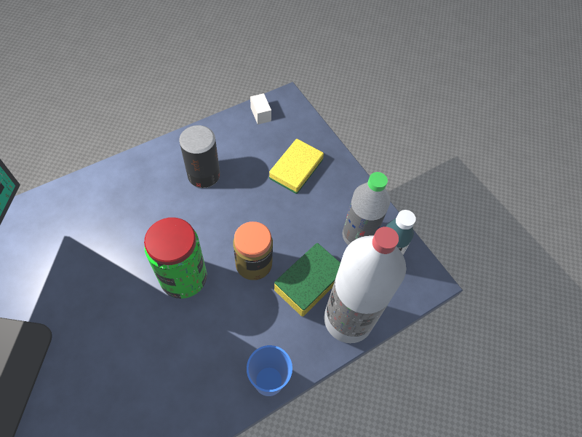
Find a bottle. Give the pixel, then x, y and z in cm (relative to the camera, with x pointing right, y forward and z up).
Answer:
(364, 285), at (9.7, 64.5, -8.8)

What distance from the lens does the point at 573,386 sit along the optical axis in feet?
5.317

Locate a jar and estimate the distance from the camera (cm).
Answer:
[253, 250], 80.9 cm

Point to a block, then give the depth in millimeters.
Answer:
(260, 108), 1060 millimeters

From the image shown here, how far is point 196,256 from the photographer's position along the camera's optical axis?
780 mm

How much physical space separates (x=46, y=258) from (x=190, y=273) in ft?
0.994

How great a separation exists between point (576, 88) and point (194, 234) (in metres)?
2.244

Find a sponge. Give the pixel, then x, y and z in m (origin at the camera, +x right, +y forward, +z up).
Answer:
(308,279), at (0.030, 0.864, -0.107)

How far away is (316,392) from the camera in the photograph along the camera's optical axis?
5.155 ft

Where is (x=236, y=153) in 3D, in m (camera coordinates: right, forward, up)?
(-0.115, 1.042, 0.138)

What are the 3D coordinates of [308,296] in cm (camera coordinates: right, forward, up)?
(3.0, 84.8, -13.5)

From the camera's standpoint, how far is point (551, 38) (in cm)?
248.4

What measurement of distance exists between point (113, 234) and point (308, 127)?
0.468 m

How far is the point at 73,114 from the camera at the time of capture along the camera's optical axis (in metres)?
2.090

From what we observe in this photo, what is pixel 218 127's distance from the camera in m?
1.074

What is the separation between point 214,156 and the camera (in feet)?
3.052

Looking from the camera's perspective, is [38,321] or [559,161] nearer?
[38,321]

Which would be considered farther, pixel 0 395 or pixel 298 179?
pixel 298 179

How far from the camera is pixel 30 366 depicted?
2.612 ft

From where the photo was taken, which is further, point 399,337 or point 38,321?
point 399,337

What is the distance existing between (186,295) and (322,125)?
0.484 meters
